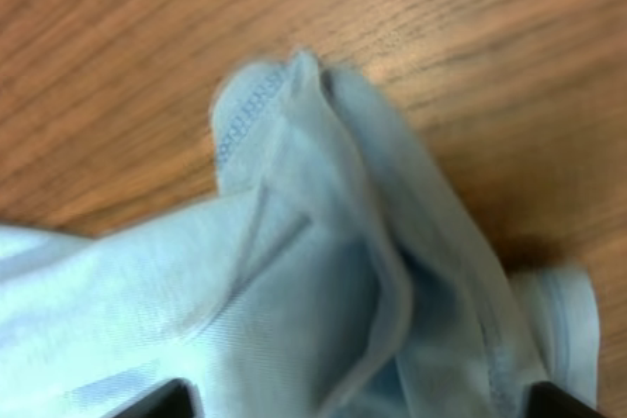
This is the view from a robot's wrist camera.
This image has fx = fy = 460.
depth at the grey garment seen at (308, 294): 15.4 cm
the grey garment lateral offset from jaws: left 1.7 cm
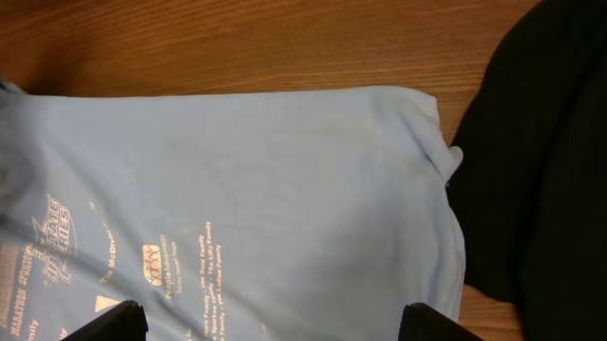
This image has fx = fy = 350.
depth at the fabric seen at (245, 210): 35.7 cm
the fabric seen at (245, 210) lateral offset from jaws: left 2.9 cm
